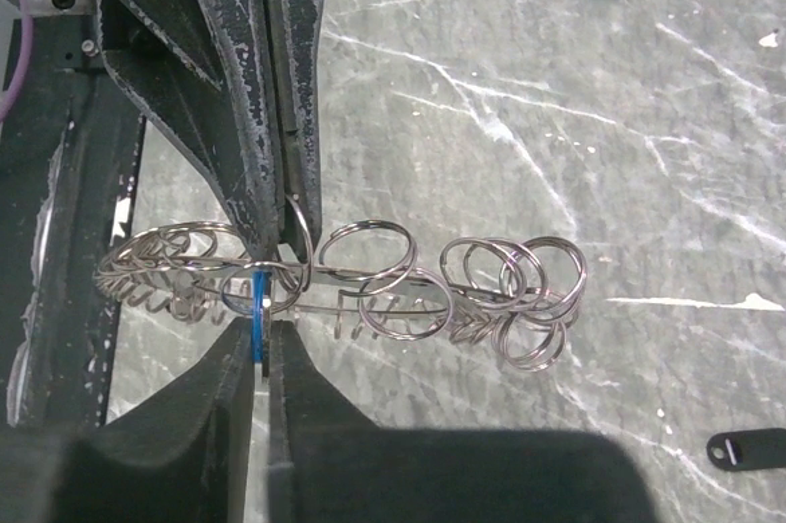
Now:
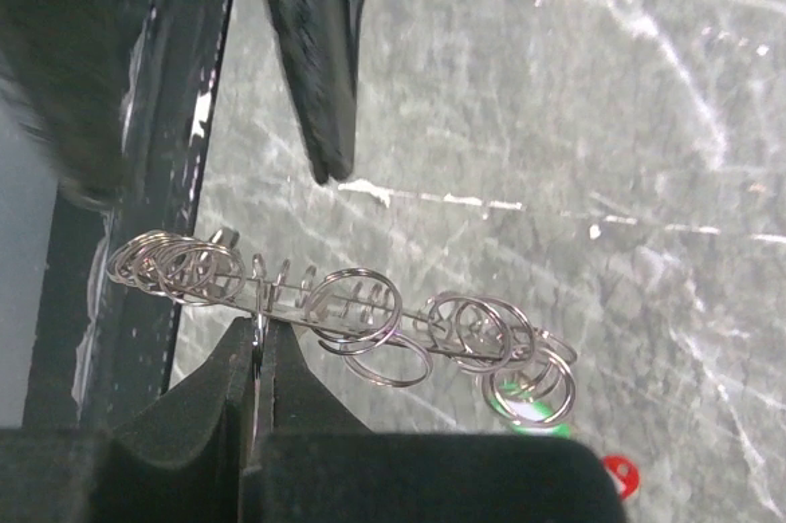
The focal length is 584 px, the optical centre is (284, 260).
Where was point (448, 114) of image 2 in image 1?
[350, 209]
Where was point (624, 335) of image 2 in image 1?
[520, 394]
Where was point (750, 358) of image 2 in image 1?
[622, 404]
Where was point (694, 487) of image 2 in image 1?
out of view
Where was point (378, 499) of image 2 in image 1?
on the gripper
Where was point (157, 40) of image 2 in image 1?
[75, 150]
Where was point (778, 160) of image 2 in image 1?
[616, 236]
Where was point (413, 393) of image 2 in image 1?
hidden
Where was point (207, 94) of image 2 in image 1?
[126, 198]
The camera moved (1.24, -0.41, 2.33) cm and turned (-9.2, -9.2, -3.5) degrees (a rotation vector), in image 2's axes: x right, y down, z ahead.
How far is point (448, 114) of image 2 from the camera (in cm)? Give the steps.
In image 1: (350, 209)
Lens distortion: small
Without the rotation = (350, 209) rotated by (9.2, 9.2, 3.5) degrees = (457, 116)
Shift in x = 457 - 448 = 9 px, too small to triangulate
Estimated depth ≈ 36.5 cm
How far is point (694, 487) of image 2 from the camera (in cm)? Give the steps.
In image 1: out of view, so can't triangulate
Estimated depth ≈ 31.4 cm
